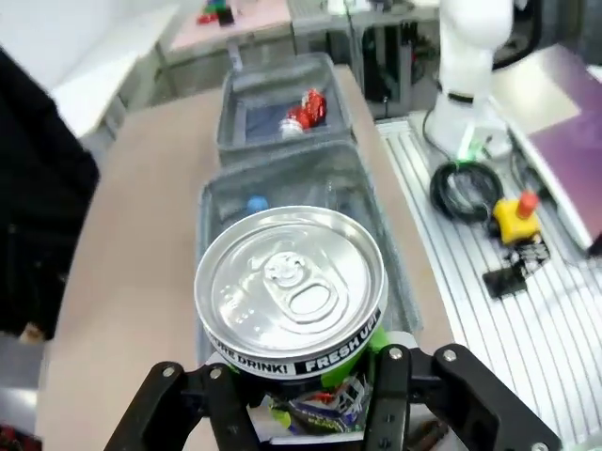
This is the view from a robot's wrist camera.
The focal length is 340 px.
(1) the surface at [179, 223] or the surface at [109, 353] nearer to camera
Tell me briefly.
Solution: The surface at [109, 353], by the look of it.
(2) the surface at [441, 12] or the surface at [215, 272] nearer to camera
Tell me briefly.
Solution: The surface at [215, 272], by the look of it.
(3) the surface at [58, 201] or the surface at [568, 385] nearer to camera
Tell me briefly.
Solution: The surface at [568, 385], by the look of it.
